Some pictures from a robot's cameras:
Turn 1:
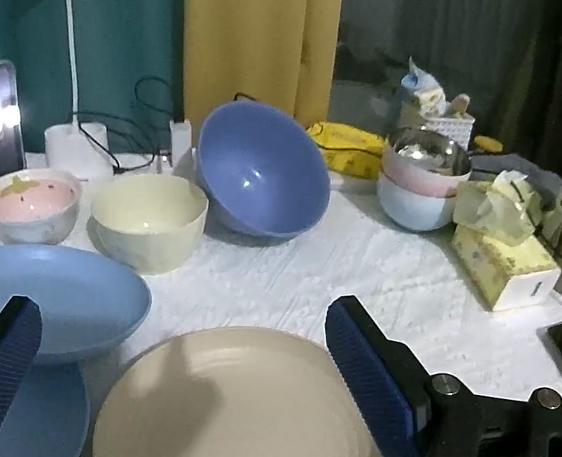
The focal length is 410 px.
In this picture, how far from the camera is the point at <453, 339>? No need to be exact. Maybe 0.36 meters.
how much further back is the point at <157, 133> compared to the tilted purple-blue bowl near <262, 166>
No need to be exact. Estimated 0.11 meters.
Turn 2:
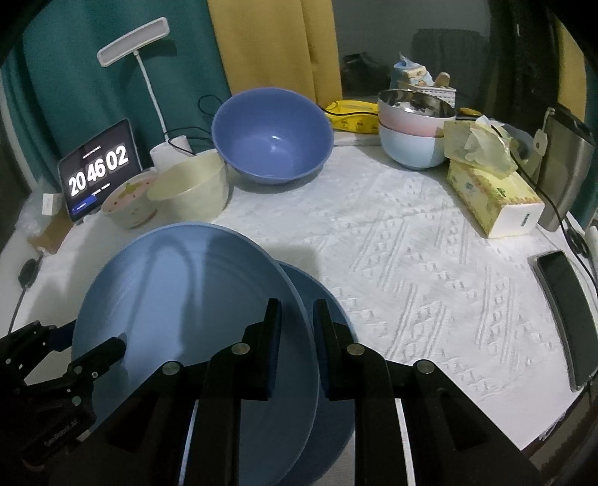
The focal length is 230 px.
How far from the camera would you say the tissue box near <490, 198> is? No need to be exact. Roughly 0.18 meters.
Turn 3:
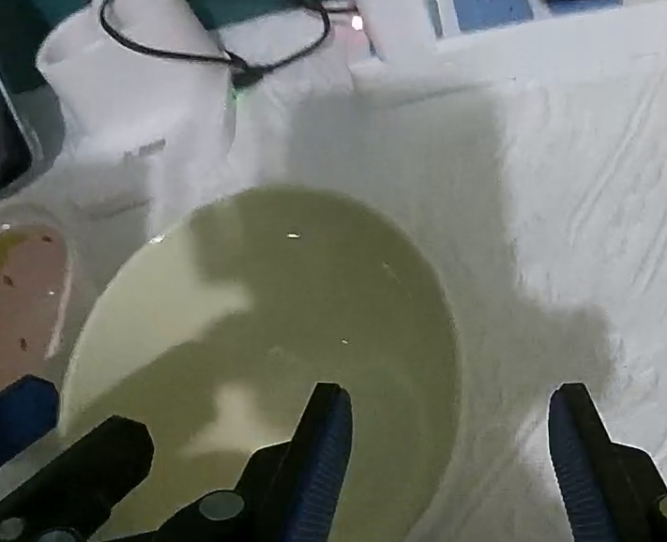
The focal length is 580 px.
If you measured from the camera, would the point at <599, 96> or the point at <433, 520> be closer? Pretty sure it's the point at <433, 520>.
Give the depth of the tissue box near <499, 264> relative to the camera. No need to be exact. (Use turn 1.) Estimated at 0.38 meters.
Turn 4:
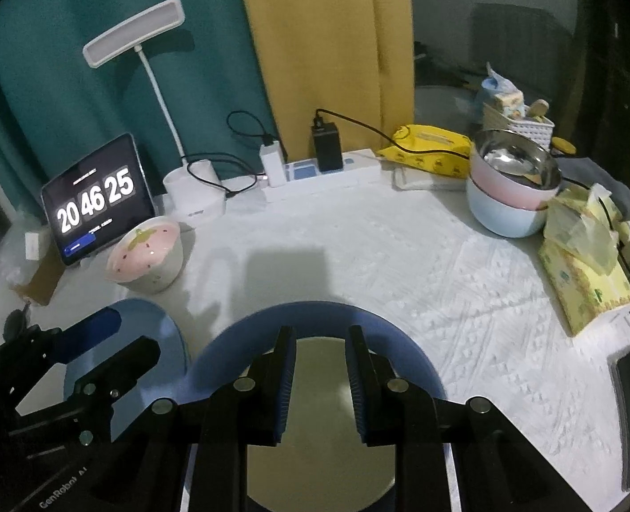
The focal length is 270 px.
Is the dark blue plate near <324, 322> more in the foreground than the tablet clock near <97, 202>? Yes.
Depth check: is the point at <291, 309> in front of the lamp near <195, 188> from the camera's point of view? Yes.
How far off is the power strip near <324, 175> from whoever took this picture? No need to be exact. Somewhere near 0.40 meters.
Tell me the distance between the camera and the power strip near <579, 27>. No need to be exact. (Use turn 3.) Somewhere near 0.22 meters.
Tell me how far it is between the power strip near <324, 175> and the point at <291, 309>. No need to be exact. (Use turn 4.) About 0.27 meters apart.
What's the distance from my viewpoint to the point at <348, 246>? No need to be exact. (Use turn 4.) 0.33 meters.
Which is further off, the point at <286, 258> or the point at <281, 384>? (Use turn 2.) Probably the point at <286, 258>.
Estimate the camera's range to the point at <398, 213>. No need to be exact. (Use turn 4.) Around 0.35 meters.
